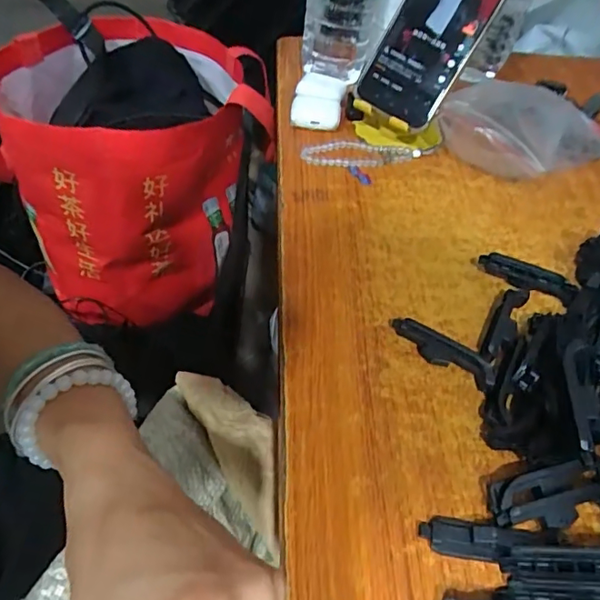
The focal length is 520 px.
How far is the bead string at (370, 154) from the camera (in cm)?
49.3
